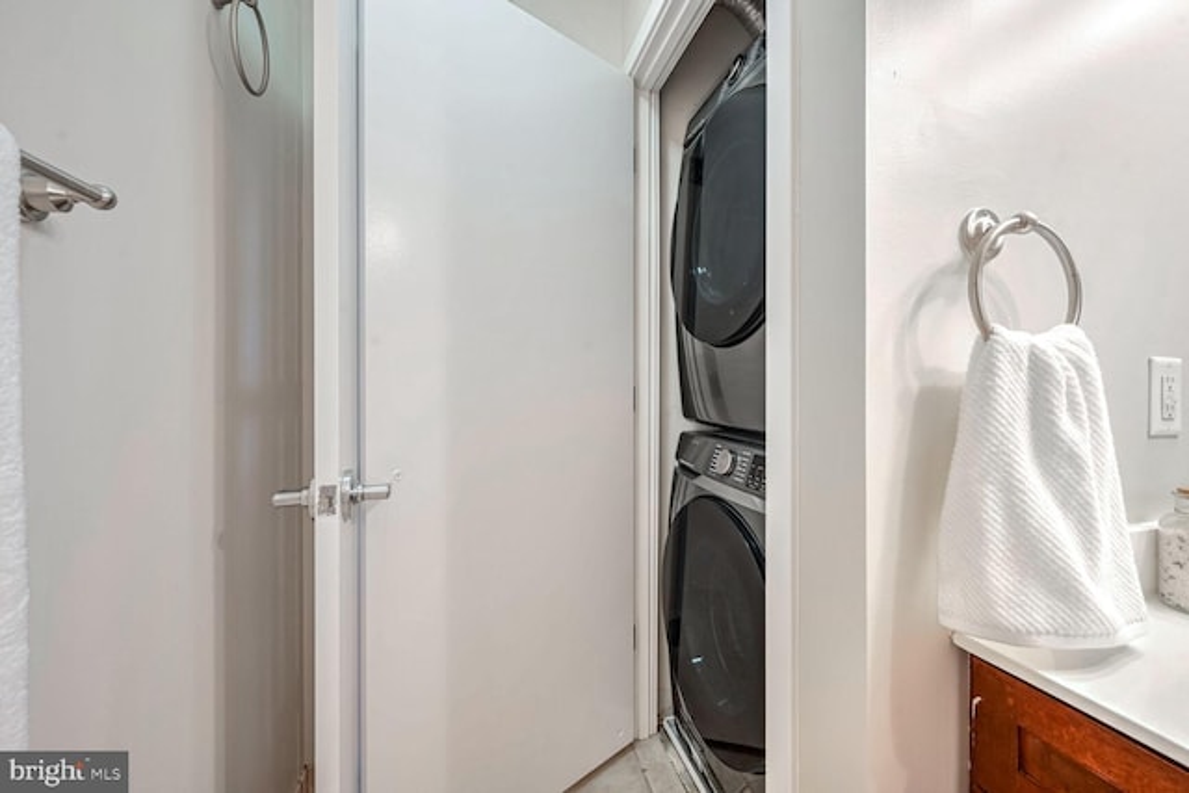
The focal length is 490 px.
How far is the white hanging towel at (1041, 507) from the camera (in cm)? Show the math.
Endpoints: (1053, 326), (1053, 649)
True size ≈ 39.2 cm
Apparent size = 649 − 326 = 323 px
Depth = focal length × true size / apparent size = 490 × 39.2 / 323 = 59.5 cm
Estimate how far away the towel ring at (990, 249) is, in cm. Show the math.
Endpoints: (982, 223), (982, 338)
True size ≈ 15.2 cm
Apparent size = 338 − 223 = 115 px
Depth = focal length × true size / apparent size = 490 × 15.2 / 115 = 64.8 cm
